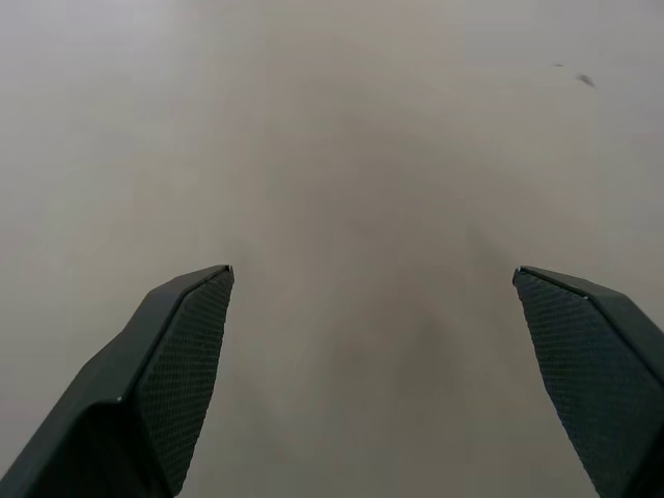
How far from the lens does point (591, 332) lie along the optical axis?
7.2cm

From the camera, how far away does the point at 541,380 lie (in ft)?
0.268

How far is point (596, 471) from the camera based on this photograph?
0.069m

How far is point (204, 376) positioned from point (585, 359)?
73 millimetres

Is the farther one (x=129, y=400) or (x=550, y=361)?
(x=550, y=361)

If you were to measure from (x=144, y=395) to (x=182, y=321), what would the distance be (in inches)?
0.58

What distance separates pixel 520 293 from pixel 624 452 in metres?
0.041

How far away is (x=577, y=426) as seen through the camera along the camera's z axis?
0.075 meters

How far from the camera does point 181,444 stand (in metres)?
0.070

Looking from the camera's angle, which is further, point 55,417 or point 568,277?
point 568,277

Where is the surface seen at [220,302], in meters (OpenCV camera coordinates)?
(-0.026, 0.012, 0.095)

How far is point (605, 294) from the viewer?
73mm

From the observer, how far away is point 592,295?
0.240ft

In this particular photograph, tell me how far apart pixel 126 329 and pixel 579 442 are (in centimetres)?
8.3

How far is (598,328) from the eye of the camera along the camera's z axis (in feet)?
0.229

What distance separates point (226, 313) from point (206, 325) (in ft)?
0.037

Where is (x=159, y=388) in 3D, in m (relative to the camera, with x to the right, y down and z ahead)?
(-0.026, 0.021, 0.063)

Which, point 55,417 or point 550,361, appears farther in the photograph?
point 550,361

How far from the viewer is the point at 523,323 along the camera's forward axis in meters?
0.092

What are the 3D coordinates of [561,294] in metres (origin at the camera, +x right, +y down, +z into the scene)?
(0.046, 0.009, 0.082)

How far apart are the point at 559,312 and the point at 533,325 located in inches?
0.49
